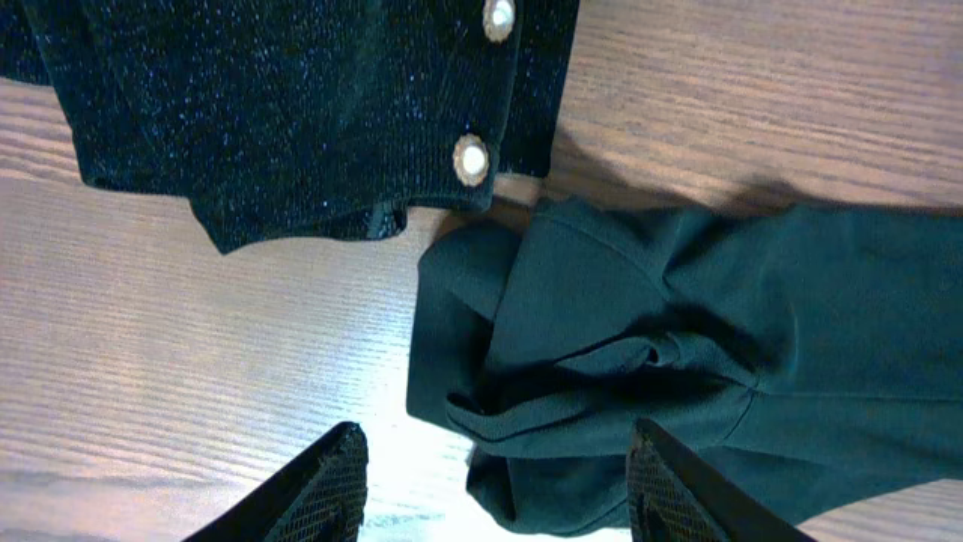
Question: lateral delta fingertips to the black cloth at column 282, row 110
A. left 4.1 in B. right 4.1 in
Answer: A.

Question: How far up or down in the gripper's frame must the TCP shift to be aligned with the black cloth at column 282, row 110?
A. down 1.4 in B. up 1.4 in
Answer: B.

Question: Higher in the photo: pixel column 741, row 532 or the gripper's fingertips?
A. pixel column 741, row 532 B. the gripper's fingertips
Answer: B.

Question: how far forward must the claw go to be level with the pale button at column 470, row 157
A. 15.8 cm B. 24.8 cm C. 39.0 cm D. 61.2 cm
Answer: A.

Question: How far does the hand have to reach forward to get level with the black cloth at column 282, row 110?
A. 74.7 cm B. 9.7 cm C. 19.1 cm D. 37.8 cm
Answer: C.

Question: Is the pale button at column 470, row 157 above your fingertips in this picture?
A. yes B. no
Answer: A.

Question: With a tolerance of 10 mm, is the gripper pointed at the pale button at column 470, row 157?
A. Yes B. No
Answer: B.

